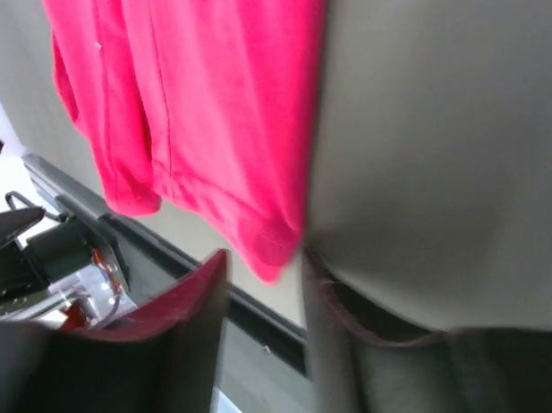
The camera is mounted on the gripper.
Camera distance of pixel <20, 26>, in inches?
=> 11.5
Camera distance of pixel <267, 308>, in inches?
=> 8.3
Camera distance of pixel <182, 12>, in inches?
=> 4.8
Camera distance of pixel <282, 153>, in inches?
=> 4.8
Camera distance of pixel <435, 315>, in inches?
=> 4.5
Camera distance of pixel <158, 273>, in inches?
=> 12.3
